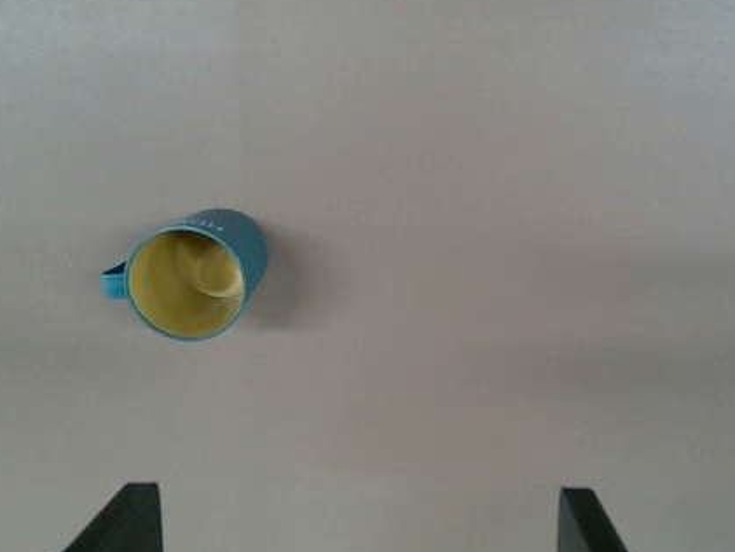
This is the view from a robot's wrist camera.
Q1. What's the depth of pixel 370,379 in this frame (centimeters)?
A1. 57.3 centimeters

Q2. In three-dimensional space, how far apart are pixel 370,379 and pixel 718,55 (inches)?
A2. 14.8 inches

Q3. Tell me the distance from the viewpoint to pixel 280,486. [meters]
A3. 0.603 meters

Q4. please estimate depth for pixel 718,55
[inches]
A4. 19.4 inches

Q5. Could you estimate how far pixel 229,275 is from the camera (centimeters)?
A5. 55.6 centimeters

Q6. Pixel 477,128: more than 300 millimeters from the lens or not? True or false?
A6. true

